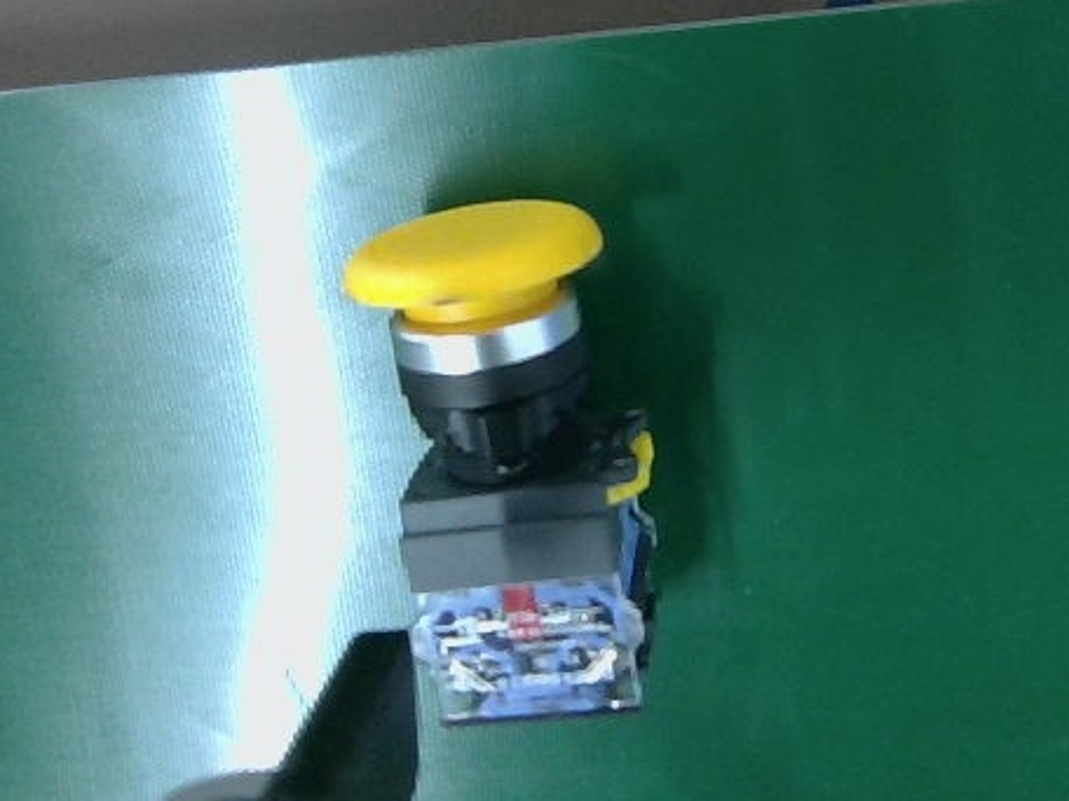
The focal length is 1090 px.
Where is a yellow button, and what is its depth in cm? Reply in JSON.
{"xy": [479, 263], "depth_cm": 15.8}
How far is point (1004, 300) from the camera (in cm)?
18.2
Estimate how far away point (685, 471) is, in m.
0.192
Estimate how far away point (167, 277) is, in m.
0.191
